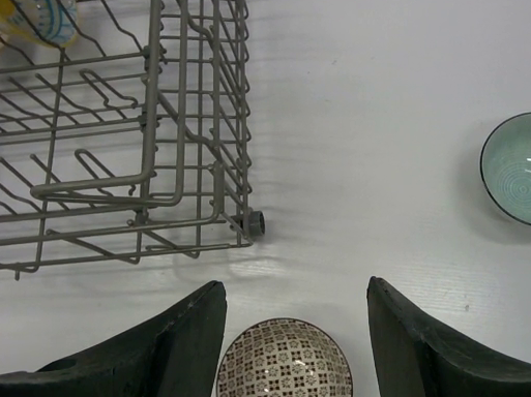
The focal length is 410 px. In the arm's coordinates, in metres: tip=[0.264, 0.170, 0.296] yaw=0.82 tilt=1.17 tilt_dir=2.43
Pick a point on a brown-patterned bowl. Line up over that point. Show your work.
Brown-patterned bowl: pixel (284, 382)
Going straight down, the gripper lands at: (334, 334)
Error right in the picture ≈ -0.048 m
Error up in the picture ≈ -0.044 m
Picture right, in the arm's axes = (cos(yaw), sin(yaw)) = (cos(0.82), sin(0.82)) = (0.682, 0.731)
Picture up, in the arm's axes = (-sin(yaw), cos(yaw)) = (-0.731, 0.682)
Move = error right × picture right + error up × picture up = -0.048 × (0.682, 0.731) + (-0.044) × (-0.731, 0.682) = (-0.001, -0.065) m
Goal = tip + move = (0.264, 0.170) + (-0.001, -0.065) = (0.263, 0.105) m
Length of the move = √((-0.001)² + (-0.065)²) = 0.065 m
Lined up already (within 0.02 m)? 0.065 ≥ 0.02, so no
